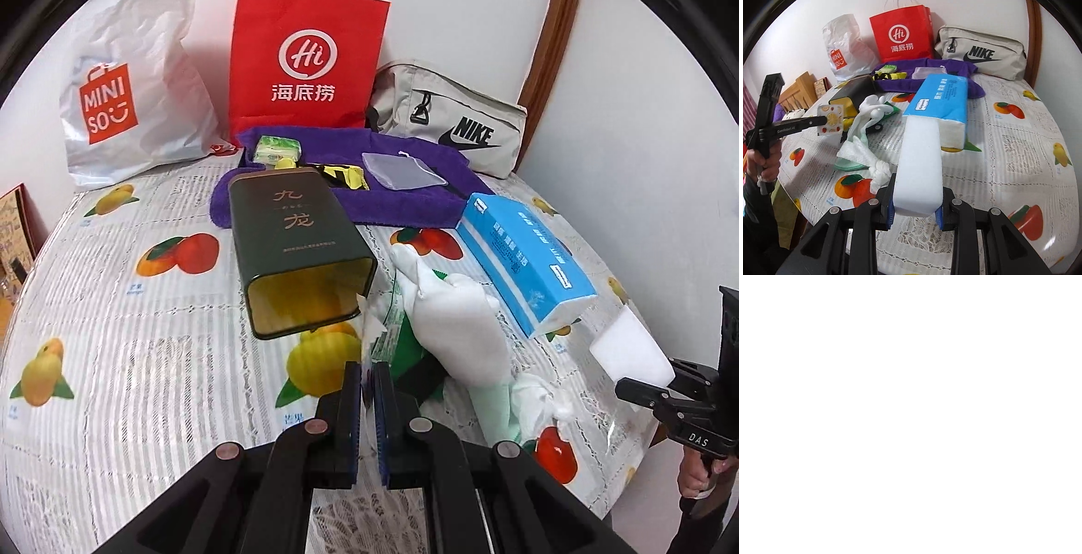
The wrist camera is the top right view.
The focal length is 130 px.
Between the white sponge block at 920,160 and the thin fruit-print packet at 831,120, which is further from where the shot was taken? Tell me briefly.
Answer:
the thin fruit-print packet
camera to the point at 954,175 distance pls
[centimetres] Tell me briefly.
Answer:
Around 16.7 cm.
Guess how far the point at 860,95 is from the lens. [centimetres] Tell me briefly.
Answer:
The depth is 28.4 cm.
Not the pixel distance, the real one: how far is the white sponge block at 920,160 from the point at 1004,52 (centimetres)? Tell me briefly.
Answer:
Close to 49.2 cm.
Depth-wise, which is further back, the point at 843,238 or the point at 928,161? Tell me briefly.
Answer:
It's the point at 928,161.
